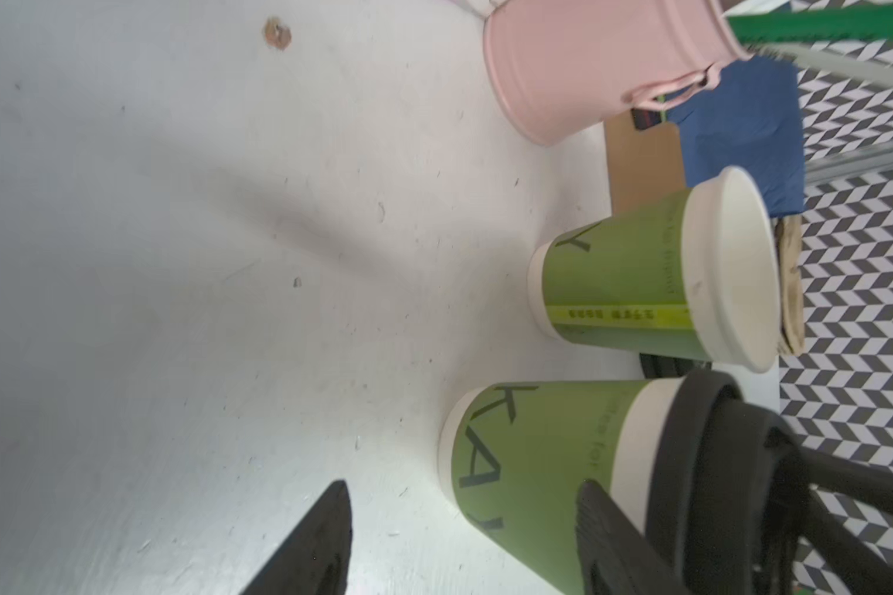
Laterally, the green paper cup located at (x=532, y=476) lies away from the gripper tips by 1.2 inches right.
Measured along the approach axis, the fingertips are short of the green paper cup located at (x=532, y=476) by 1.4 inches.
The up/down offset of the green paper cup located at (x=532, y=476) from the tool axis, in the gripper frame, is 1.7 inches down.
